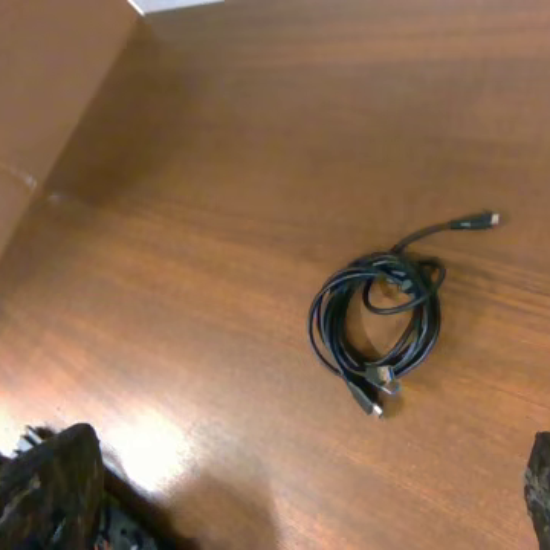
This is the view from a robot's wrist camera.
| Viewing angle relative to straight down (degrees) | 42° |
